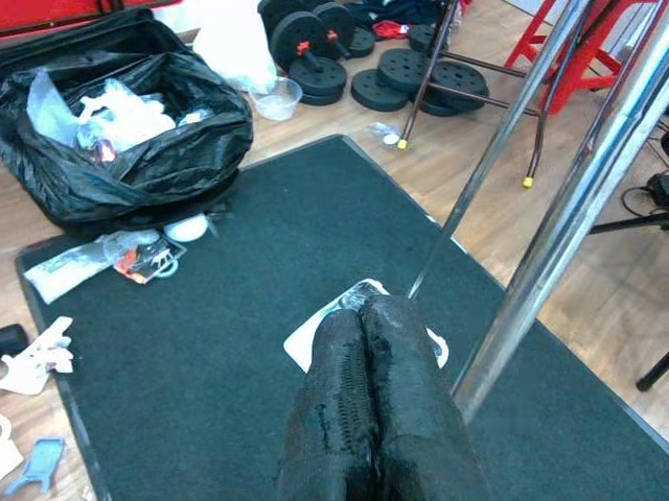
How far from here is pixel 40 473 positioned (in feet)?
2.224

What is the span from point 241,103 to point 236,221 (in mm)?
276

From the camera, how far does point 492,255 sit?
1.112 meters

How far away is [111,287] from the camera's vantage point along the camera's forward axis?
0.892 metres

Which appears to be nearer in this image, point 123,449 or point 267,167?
point 123,449

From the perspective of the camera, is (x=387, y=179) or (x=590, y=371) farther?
(x=387, y=179)

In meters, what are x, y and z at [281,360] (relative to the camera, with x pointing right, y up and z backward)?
(-0.113, -0.223, -0.851)

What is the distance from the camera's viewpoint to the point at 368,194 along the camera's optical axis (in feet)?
3.808

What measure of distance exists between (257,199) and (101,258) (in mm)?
380

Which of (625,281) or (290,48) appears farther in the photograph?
(290,48)

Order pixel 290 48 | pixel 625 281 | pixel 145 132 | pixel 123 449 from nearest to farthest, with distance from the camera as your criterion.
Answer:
1. pixel 123 449
2. pixel 145 132
3. pixel 625 281
4. pixel 290 48

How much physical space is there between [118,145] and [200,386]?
53.4 centimetres

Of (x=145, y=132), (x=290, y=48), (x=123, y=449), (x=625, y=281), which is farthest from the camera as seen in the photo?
(x=290, y=48)

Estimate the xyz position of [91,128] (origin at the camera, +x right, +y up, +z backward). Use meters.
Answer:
(-0.531, 0.259, -0.915)

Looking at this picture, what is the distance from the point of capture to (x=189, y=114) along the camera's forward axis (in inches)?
38.82

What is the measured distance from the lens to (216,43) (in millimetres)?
1282

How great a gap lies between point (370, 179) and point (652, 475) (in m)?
0.897

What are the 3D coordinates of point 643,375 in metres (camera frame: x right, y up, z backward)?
(0.691, -0.287, -0.965)

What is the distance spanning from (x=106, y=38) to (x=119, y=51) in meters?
0.036

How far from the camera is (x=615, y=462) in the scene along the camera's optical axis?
0.823m

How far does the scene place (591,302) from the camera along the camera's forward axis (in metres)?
1.070

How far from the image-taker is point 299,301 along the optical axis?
93.7 centimetres

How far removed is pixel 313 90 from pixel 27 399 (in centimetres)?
107.3
